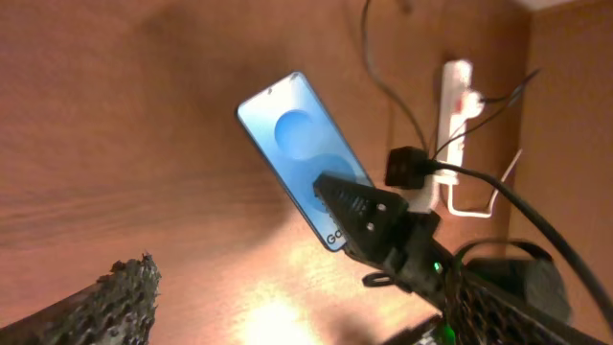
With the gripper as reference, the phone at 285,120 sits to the left.
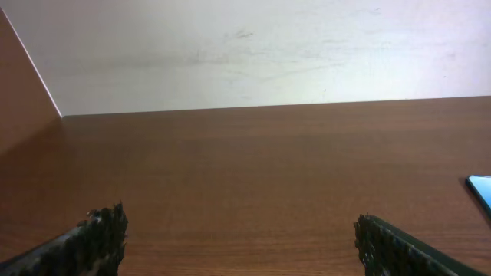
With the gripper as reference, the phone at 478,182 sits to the right.
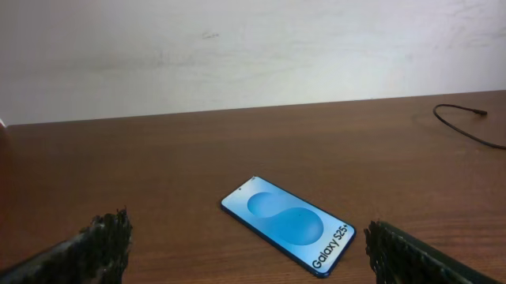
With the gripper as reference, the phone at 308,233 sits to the right.
